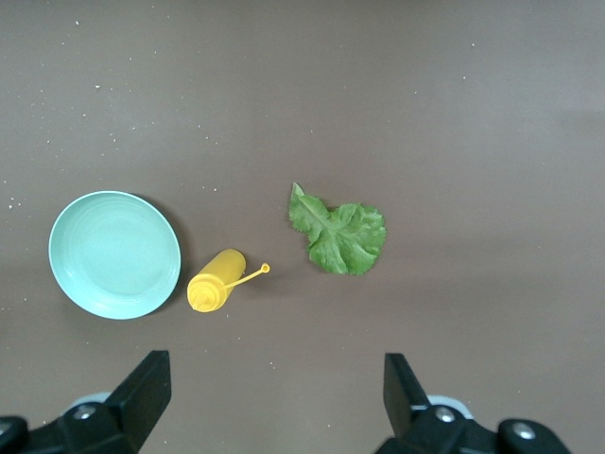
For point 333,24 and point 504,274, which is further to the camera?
point 504,274

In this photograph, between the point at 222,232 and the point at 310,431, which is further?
the point at 310,431

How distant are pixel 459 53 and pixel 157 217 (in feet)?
1.646

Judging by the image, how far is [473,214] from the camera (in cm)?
55.9

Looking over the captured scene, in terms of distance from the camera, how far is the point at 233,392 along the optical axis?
610 mm

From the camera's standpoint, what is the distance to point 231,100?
53.2cm

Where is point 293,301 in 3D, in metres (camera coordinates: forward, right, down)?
(0.583, -0.018, 0.115)

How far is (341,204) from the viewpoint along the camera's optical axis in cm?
55.7

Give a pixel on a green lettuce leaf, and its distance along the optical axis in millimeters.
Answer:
[339,232], 553 millimeters

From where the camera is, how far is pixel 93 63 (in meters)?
0.524

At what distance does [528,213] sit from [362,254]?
0.264 metres

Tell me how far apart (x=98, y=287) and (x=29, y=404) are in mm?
253

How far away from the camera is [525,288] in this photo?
22.75 inches

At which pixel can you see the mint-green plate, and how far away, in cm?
[112, 254], 56.5 cm

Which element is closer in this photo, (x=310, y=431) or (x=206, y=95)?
(x=206, y=95)

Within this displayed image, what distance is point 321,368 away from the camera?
0.602 m

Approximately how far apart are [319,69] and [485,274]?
404 mm

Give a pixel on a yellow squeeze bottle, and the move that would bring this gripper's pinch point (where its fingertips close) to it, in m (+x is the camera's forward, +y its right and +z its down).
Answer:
(216, 283), offset (0.261, -0.093, 0.004)

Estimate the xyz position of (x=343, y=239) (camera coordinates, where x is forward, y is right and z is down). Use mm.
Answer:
(556, 58, 17)

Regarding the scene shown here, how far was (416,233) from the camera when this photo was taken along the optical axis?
56.4cm
